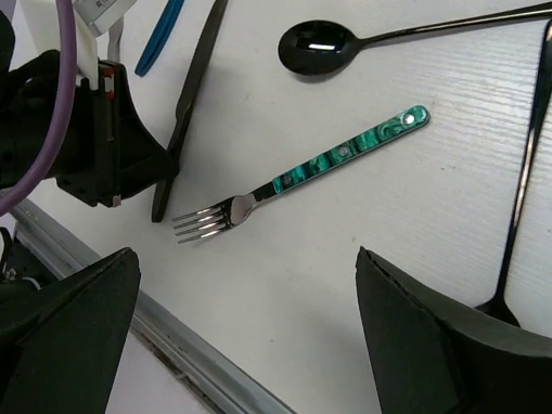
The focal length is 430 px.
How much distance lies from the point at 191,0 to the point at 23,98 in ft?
0.65

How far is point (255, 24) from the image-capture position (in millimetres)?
342

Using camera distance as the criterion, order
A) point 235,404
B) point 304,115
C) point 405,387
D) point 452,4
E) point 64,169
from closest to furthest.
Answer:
point 405,387 → point 452,4 → point 64,169 → point 304,115 → point 235,404

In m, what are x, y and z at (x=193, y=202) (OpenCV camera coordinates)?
(-0.072, -0.004, 0.372)

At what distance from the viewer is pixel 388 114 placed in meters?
0.28

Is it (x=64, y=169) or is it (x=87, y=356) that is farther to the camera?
(x=64, y=169)

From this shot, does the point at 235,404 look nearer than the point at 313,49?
No

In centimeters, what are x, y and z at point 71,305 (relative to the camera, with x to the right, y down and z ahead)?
(-4.7, 2.2, 9.5)

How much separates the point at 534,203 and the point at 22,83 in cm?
30.1

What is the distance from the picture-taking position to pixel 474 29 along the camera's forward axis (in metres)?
0.25

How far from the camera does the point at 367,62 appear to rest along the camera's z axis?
0.29 meters

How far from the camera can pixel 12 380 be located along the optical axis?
73 mm

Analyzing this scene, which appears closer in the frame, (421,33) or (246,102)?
(421,33)

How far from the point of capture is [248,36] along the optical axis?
1.132 ft

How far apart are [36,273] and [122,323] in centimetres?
44.9

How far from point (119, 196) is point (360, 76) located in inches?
7.40

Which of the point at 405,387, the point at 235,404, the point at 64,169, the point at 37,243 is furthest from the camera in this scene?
the point at 37,243

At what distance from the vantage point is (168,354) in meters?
0.39

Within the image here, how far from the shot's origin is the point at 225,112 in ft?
1.17

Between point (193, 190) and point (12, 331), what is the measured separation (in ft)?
0.98

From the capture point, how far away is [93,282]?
0.355ft

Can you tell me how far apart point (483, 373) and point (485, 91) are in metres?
0.22

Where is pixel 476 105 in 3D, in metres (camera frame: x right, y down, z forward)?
(0.116, -0.059, 0.249)
